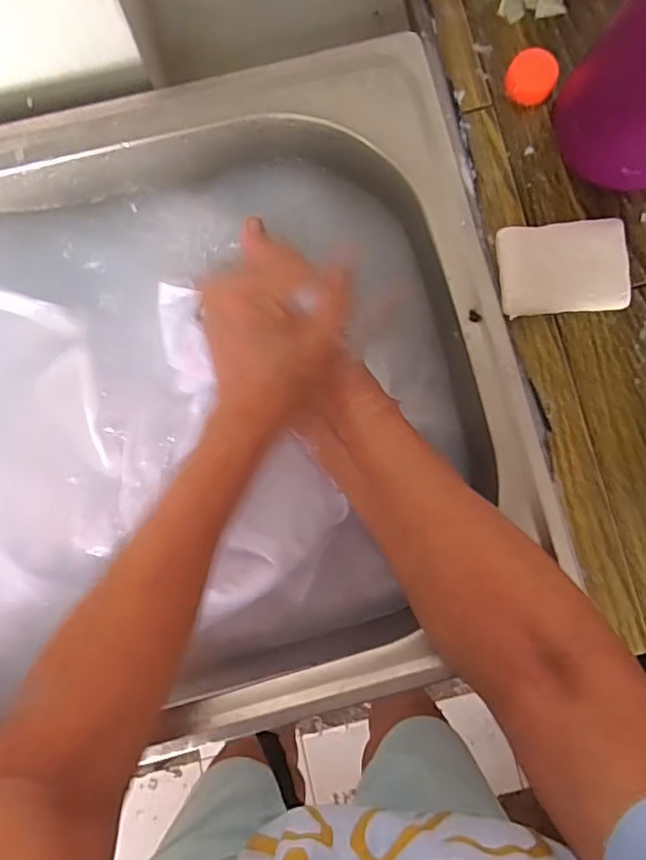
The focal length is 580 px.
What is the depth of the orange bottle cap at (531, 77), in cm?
37.4
